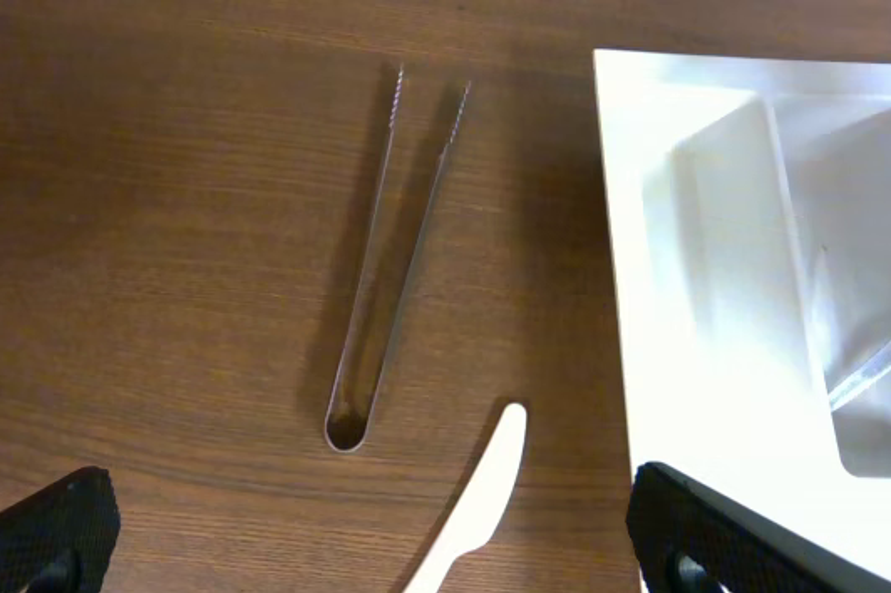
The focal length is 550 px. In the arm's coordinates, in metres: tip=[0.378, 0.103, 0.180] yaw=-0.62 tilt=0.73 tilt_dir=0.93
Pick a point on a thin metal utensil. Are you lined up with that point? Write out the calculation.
Thin metal utensil: at (347, 424)
Where the gripper would land if it went straight down: (364, 469)
Error right in the image: about -0.010 m
Error up in the image: about 0.022 m
Image right, in the arm's axes = (cos(yaw), sin(yaw)) = (cos(-0.62), sin(-0.62)) = (0.814, -0.581)
Image up, in the arm's axes = (-sin(yaw), cos(yaw)) = (0.581, 0.814)
Move = error right * image right + error up * image up = -0.010 * (0.814, -0.581) + 0.022 * (0.581, 0.814) = (0.005, 0.024) m
Target = tip + move = (0.378, 0.103) + (0.005, 0.024) = (0.383, 0.127) m
Length of the move = sqrt(0.005^2 + 0.024^2) = 0.025 m
Lined up (within 0.02 m)? 0.025 >= 0.02, so no
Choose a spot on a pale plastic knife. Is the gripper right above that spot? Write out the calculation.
Pale plastic knife: at (473, 520)
Where the gripper would land if it went straight down: (364, 469)
Error right in the image: about 0.055 m
Error up in the image: about -0.024 m
Image right, in the arm's axes = (cos(yaw), sin(yaw)) = (cos(-0.62), sin(-0.62)) = (0.814, -0.581)
Image up, in the arm's axes = (-sin(yaw), cos(yaw)) = (0.581, 0.814)
Move = error right * image right + error up * image up = 0.055 * (0.814, -0.581) + (-0.024) * (0.581, 0.814) = (0.031, -0.051) m
Target = tip + move = (0.378, 0.103) + (0.031, -0.051) = (0.409, 0.052) m
Length of the move = sqrt(0.031^2 + (-0.051)^2) = 0.060 m
Lined up (within 0.02 m)? 0.060 >= 0.02, so no
